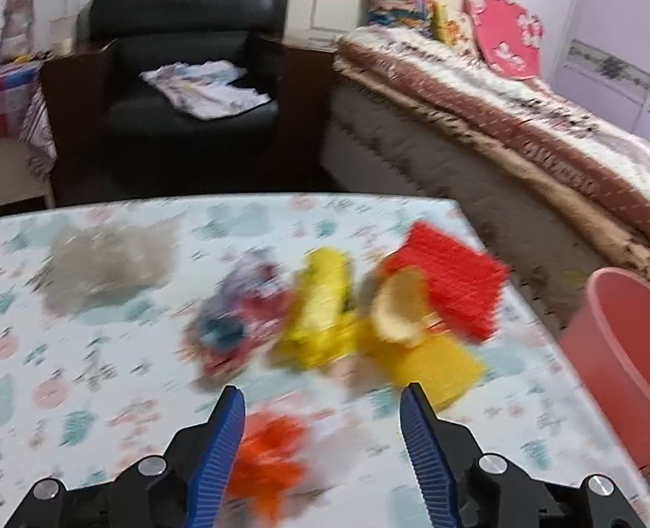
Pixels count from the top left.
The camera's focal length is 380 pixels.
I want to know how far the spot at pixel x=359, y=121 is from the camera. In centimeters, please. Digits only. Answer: 112.1
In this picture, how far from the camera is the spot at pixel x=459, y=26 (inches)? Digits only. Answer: 66.2
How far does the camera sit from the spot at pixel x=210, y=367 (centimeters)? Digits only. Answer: 20.2
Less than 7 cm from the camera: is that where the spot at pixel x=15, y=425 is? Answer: No
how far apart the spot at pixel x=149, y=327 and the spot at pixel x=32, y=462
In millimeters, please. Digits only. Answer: 117
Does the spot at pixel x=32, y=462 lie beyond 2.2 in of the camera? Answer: Yes
